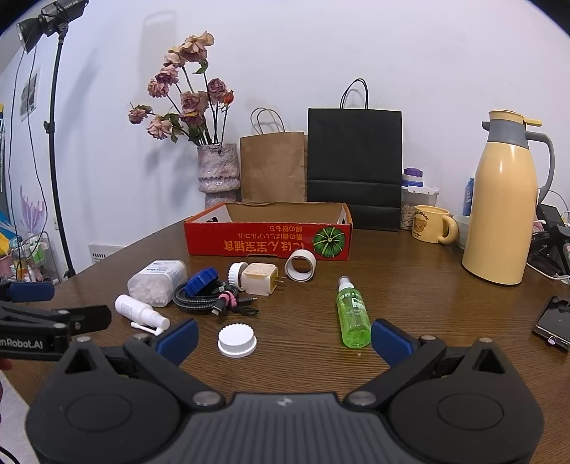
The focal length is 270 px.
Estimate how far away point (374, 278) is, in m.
0.417
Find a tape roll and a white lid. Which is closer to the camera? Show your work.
Tape roll: at (301, 270), depth ~ 44.0 cm
White lid: at (237, 339), depth ~ 25.9 cm
Comparison: 25.9 < 44.0
Answer: white lid
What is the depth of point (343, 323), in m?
0.273
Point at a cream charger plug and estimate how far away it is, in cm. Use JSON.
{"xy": [258, 278], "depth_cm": 36.6}
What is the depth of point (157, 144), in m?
0.875
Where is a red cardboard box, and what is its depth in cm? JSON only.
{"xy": [267, 243], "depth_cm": 49.4}
